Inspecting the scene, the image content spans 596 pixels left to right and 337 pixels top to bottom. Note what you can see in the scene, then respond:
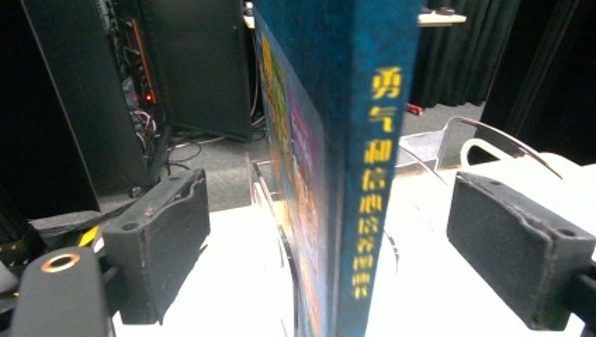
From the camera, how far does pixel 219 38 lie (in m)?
1.46

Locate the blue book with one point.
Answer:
[366,141]

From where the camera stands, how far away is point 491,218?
0.267 ft

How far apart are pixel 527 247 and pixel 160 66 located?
1.88 m

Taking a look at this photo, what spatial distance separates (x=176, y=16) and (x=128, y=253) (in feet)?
5.72

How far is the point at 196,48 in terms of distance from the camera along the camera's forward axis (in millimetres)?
1534

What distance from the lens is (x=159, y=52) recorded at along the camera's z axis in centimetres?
162.7

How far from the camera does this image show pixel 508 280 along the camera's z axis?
0.08m

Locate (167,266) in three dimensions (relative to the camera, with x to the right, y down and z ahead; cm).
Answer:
(-3.2, 2.4, 7.5)

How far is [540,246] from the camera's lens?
6.7cm

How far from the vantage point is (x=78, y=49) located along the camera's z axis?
1084 mm

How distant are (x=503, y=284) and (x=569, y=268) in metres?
0.02

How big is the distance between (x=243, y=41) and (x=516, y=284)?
1.53 meters

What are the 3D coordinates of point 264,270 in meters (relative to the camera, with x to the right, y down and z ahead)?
(-0.044, 0.133, 0.398)

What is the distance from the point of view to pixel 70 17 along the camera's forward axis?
1.03 meters

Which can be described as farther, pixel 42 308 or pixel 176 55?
pixel 176 55
